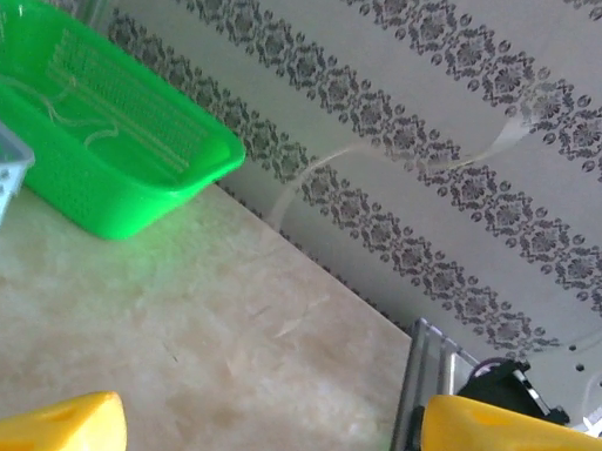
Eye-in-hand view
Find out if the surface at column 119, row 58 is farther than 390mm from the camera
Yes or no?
yes
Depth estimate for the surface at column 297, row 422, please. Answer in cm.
41.4cm
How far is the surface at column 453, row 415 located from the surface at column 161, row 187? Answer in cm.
36.6cm
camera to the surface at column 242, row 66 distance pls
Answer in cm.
72.4cm
